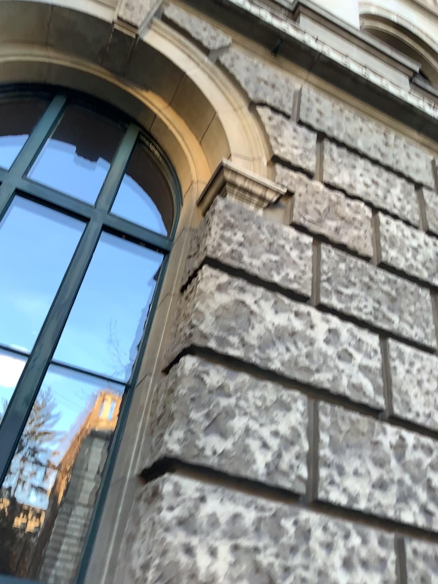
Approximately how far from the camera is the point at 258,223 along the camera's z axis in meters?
2.72

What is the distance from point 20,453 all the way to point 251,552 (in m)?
1.13

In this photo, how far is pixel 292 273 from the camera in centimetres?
263

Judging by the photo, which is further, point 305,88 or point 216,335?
point 305,88

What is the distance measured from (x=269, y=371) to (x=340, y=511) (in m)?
0.65

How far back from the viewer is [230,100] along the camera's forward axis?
333 cm

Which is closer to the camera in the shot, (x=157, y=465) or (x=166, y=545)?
(x=166, y=545)

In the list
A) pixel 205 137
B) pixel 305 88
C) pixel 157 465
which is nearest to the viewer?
pixel 157 465

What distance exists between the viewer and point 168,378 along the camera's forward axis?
2.13m

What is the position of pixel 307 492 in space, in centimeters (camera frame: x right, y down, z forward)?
(38, 86, 203)

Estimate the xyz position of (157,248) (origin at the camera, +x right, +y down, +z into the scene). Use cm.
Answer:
(-41, -25, 323)

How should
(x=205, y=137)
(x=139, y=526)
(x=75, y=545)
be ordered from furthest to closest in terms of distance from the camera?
(x=205, y=137)
(x=75, y=545)
(x=139, y=526)

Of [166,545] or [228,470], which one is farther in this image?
[228,470]

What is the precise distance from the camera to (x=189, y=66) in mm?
3373

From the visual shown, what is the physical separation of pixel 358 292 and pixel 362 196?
847 millimetres

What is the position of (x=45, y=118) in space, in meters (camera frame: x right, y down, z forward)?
(-1.12, -1.08, 3.13)

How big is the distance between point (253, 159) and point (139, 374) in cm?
153

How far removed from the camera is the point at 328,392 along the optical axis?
2.35 meters

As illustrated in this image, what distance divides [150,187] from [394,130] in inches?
85.3

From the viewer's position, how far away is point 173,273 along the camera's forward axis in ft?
9.25

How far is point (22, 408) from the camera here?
7.49ft

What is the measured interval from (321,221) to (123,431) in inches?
66.5

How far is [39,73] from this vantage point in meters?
3.35
